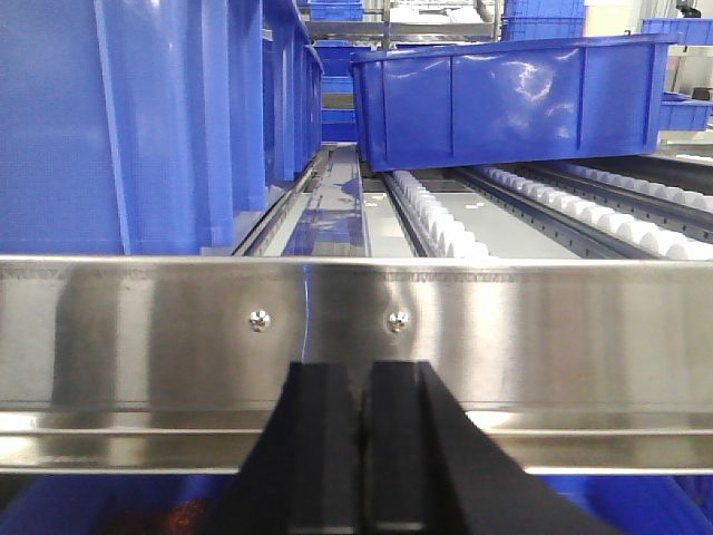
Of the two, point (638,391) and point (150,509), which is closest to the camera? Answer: Point (638,391).
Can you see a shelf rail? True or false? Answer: True.
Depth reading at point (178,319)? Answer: 224mm.
